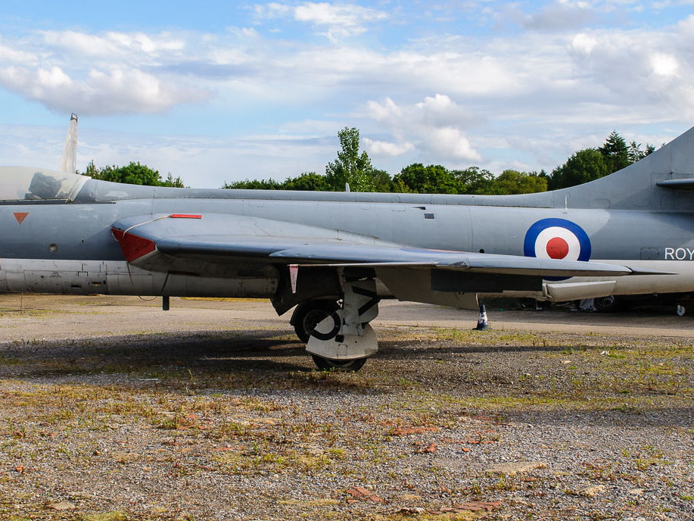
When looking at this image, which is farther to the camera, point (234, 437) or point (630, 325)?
point (630, 325)

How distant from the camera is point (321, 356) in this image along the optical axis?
32.5ft

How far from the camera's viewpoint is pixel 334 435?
6.50 meters

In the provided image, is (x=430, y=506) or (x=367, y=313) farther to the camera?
(x=367, y=313)

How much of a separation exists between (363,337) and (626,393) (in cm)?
348

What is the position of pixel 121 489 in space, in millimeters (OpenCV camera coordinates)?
(-1546, 1568, 4892)

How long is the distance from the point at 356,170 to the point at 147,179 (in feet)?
69.2

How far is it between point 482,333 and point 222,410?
30.9ft

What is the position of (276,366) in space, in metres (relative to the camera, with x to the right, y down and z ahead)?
(-1.06, 1.59, 10.68)

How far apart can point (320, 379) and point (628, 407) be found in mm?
3853

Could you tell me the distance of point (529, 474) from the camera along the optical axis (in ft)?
17.5

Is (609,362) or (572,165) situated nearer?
(609,362)

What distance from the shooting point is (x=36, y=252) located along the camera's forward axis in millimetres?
10440

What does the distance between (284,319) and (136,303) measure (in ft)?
31.3

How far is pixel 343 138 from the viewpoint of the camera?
75032 millimetres

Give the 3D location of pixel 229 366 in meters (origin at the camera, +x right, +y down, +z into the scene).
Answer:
(-1.76, 1.58, 10.69)

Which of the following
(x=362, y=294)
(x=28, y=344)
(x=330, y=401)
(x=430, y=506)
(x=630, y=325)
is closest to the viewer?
(x=430, y=506)

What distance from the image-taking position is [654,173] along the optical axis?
1218 cm

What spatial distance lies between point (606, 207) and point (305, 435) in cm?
780

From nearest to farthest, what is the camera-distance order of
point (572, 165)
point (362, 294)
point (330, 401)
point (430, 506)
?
point (430, 506)
point (330, 401)
point (362, 294)
point (572, 165)

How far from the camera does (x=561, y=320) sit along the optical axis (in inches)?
815

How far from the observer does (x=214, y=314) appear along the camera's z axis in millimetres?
21005

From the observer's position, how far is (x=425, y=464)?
5593mm
